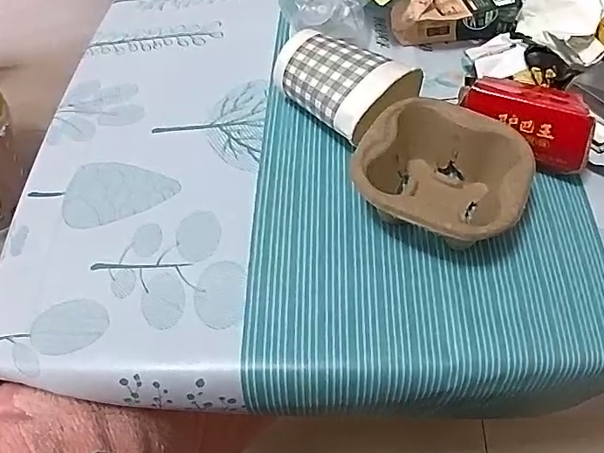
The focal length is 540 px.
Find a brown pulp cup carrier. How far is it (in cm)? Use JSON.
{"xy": [445, 168], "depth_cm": 36.6}
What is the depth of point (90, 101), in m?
0.397
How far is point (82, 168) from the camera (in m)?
0.361
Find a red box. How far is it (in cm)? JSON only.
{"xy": [557, 121], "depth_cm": 33.8}
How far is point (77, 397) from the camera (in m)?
0.302
